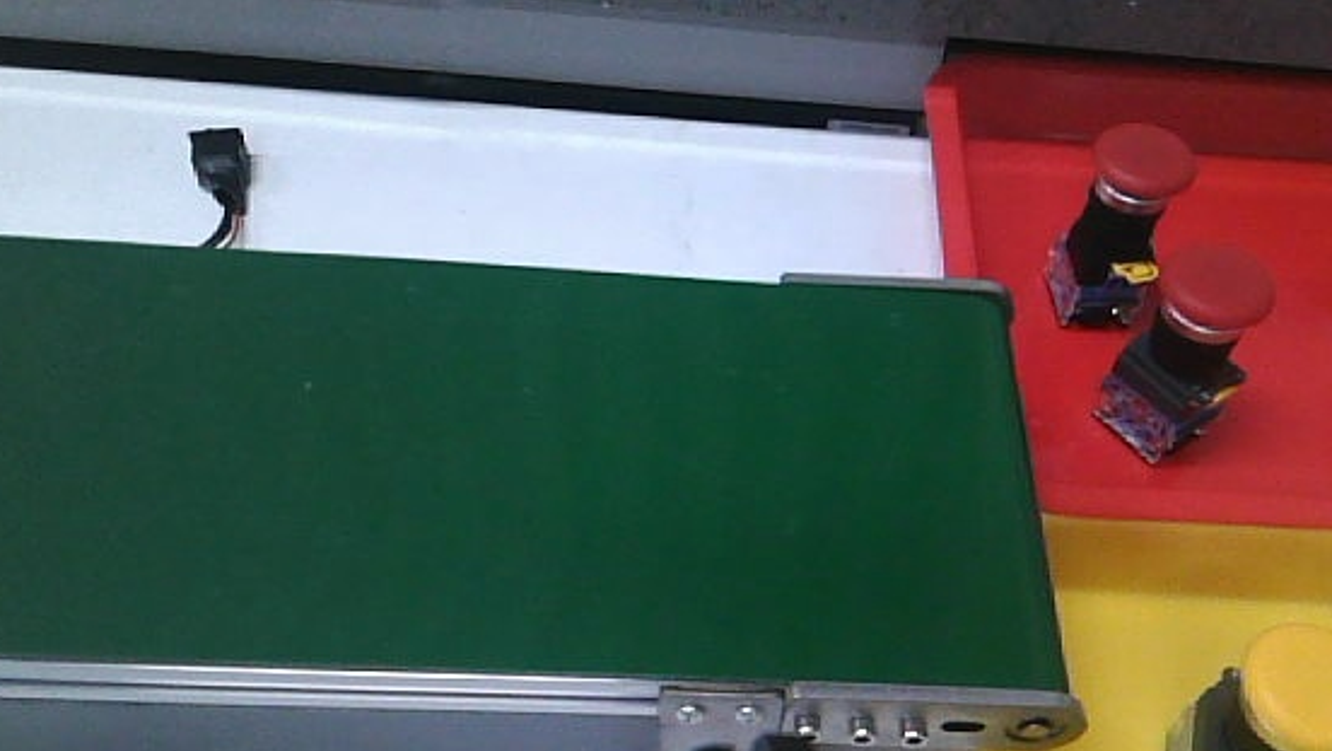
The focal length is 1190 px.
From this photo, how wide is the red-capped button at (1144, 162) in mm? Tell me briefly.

My estimate is 36 mm.

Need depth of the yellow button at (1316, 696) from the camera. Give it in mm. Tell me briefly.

The yellow button at (1316, 696) sits about 310 mm away.

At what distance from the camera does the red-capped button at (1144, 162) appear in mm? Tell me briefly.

The depth is 438 mm.

